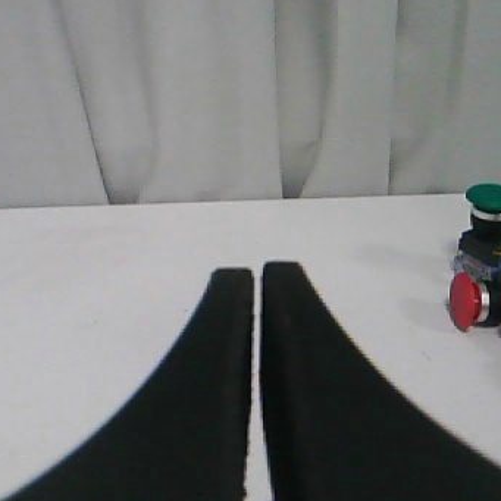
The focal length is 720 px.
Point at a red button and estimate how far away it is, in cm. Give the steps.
Position in the image: (465, 288)
Edges: (465, 272), (465, 329)
Size in pixels = 329 - 272 = 57 px
Actual size ≈ 3.9 cm
Depth = focal length * actual size / size in pixels = 720 * 3.9 / 57 = 49.3 cm
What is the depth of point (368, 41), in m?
0.632
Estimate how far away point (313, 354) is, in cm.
9.0
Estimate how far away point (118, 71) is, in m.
0.657
